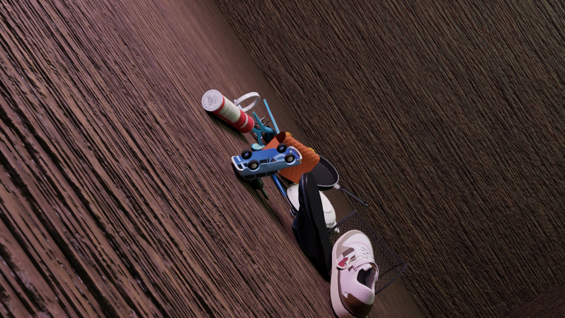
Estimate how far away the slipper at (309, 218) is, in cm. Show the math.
Edges: (302, 174), (326, 277)
True size parallel to the image plane ≈ 26.0 cm
Apparent size = sqrt((326 - 302)^2 + (277 - 174)^2) = 106 px
Focal length ≈ 410 px
Depth = focal length * true size / apparent size = 410 * 26.0 / 106 = 100.6 cm
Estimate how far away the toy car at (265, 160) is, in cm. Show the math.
Edges: (233, 168), (299, 152)
True size parallel to the image plane ≈ 14.9 cm
Apparent size = sqrt((299 - 233)^2 + (168 - 152)^2) = 68 px
Depth = focal length * true size / apparent size = 410 * 14.9 / 68 = 89.8 cm
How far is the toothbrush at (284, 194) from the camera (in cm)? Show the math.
Edges: (274, 174), (296, 215)
True size parallel to the image plane ≈ 12.8 cm
Apparent size = sqrt((296 - 274)^2 + (215 - 174)^2) = 47 px
Depth = focal length * true size / apparent size = 410 * 12.8 / 47 = 111.7 cm
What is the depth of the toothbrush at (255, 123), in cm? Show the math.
Edges: (236, 99), (260, 140)
True size parallel to the image plane ≈ 15.3 cm
Apparent size = sqrt((260 - 236)^2 + (140 - 99)^2) = 48 px
Depth = focal length * true size / apparent size = 410 * 15.3 / 48 = 130.7 cm
